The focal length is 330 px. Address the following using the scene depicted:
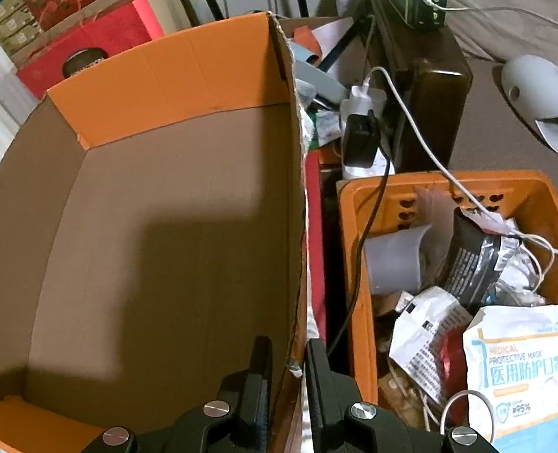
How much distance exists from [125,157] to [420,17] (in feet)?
1.274

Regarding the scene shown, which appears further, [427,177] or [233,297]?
[427,177]

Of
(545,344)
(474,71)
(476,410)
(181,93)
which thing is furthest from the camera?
(474,71)

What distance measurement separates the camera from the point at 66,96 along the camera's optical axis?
0.859 ft

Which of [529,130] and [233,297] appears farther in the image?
[529,130]

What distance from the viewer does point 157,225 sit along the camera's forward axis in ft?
0.795

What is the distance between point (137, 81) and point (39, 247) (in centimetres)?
17.3

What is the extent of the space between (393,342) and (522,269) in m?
0.170

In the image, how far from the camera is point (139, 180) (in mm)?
271

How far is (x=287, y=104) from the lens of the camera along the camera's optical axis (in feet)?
0.922

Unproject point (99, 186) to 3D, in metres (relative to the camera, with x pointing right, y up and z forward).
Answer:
(-0.169, 0.041, 0.280)

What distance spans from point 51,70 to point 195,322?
66.4cm

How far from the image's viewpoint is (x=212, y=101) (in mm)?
282

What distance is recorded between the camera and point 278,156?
25.1 cm

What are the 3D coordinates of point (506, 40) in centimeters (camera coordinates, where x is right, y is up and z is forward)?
(45.9, 40.0, 48.4)

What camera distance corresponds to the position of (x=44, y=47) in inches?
19.77

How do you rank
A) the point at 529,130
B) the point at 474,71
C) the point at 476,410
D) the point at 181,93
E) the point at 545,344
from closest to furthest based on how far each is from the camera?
1. the point at 476,410
2. the point at 545,344
3. the point at 181,93
4. the point at 529,130
5. the point at 474,71

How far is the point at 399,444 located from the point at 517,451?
0.207 metres

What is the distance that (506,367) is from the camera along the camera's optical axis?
0.187m

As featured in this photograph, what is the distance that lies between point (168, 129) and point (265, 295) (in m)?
0.192

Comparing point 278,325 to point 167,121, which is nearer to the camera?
point 278,325

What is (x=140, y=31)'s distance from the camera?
51.0cm

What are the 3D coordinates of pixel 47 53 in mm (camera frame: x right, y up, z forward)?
(-466, 368, 485)
